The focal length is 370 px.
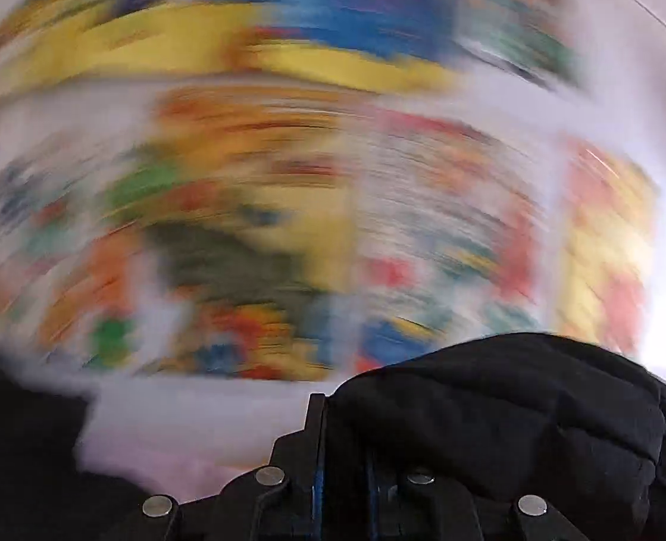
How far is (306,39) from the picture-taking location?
0.390 m

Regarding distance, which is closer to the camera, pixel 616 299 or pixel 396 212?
pixel 396 212

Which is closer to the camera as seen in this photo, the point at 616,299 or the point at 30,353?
the point at 30,353

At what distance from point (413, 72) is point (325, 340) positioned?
35.7 cm

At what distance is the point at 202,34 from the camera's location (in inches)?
14.75

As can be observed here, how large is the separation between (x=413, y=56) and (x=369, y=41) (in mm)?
60

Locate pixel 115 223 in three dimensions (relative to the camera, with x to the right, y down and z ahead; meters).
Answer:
(-0.265, -0.063, 0.386)

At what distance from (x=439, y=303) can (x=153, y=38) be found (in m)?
0.506

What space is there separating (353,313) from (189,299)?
19.5 centimetres

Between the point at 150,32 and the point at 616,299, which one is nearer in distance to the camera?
the point at 150,32

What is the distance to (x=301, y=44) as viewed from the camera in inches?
15.35

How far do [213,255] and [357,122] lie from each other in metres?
0.228

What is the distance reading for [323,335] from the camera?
1.385 ft

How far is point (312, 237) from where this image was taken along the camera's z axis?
41.3cm

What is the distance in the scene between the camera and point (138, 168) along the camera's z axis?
0.385 meters

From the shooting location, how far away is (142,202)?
38.8 centimetres

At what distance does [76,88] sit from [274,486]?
21.56 inches

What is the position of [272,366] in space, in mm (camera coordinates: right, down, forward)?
(-73, 113, 418)

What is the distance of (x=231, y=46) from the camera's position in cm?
38.2

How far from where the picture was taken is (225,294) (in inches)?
16.04

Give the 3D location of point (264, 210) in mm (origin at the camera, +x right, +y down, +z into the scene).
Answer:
(-77, -68, 404)
